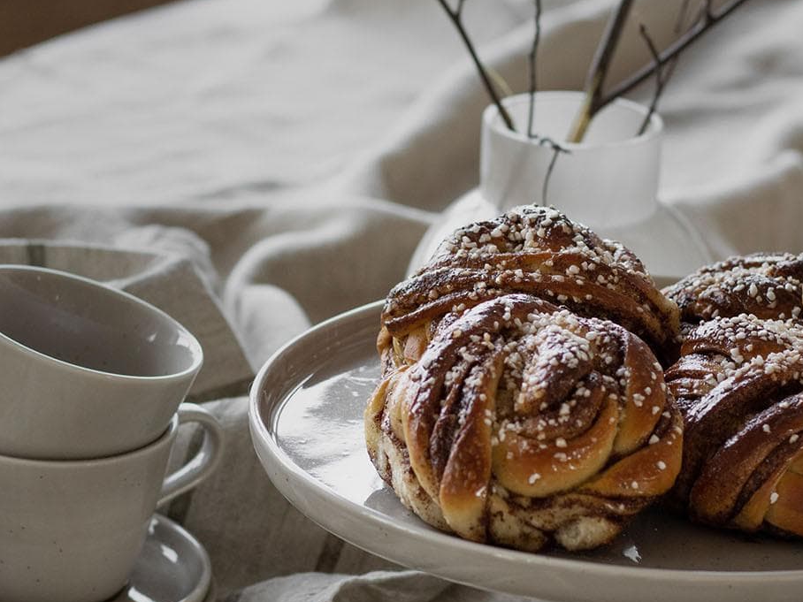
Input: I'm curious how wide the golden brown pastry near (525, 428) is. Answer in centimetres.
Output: 9.9 centimetres
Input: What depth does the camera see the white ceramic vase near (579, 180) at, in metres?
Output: 0.989 metres
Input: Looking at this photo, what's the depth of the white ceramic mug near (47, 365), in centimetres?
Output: 84.7 centimetres
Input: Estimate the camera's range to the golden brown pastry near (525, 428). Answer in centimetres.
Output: 75.4 centimetres
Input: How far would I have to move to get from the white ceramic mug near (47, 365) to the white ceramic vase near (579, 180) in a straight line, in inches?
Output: 10.1 inches
